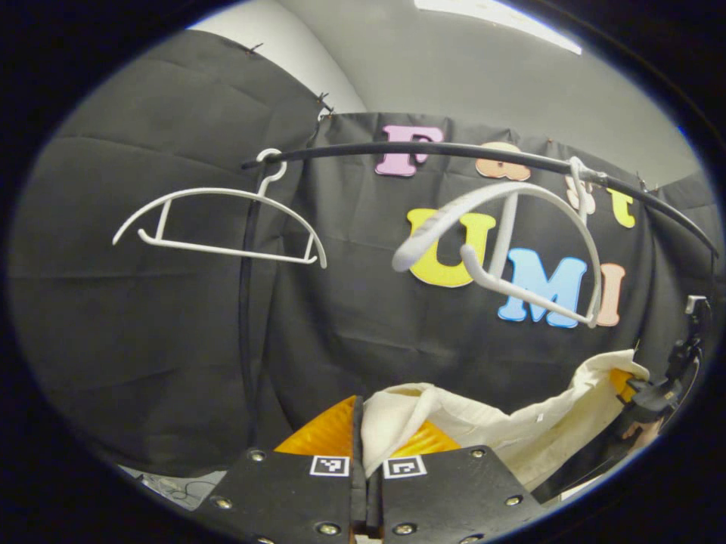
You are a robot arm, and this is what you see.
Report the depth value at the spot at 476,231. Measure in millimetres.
around 892 mm
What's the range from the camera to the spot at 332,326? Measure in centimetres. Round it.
around 96 cm
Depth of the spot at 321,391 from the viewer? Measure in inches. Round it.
around 36 in
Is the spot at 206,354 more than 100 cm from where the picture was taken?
no
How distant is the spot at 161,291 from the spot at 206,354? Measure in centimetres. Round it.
around 32 cm
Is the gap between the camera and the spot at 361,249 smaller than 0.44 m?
no
